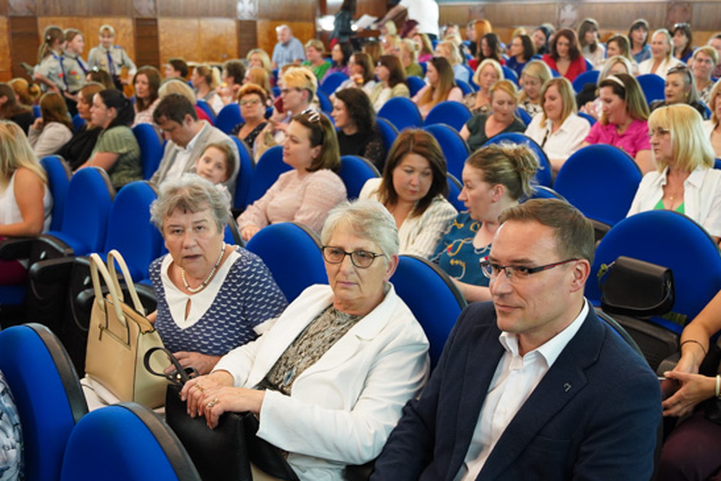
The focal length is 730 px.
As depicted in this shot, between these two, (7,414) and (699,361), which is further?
(699,361)

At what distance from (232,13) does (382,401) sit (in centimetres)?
1487

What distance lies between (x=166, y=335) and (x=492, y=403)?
4.38 ft

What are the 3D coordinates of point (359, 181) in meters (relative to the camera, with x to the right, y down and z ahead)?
(0.00, -0.31, 3.92)

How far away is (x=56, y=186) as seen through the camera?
4.34 m

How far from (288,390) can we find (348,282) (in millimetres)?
348

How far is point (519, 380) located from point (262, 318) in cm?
111

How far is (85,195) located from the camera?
397 centimetres

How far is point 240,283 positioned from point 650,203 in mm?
2124

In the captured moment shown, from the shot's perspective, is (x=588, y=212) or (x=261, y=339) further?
(x=588, y=212)

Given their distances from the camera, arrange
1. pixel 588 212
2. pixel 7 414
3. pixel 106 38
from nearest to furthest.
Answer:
pixel 7 414 → pixel 588 212 → pixel 106 38

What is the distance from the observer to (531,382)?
1567 mm

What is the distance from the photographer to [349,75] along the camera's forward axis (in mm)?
9279

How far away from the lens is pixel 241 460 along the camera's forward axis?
1.71m

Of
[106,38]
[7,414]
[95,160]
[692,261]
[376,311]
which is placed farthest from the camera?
[106,38]

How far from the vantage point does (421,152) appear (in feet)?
10.2

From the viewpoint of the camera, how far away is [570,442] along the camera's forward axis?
1438 millimetres

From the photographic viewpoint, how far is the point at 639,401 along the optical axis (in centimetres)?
140

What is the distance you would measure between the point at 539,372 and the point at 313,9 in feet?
52.9

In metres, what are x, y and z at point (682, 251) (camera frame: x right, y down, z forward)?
(1.09, 0.04, 2.44)

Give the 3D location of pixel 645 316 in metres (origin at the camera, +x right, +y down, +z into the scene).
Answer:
(0.93, 0.25, 2.34)

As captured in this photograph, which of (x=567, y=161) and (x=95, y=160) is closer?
(x=567, y=161)

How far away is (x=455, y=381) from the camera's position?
1664mm
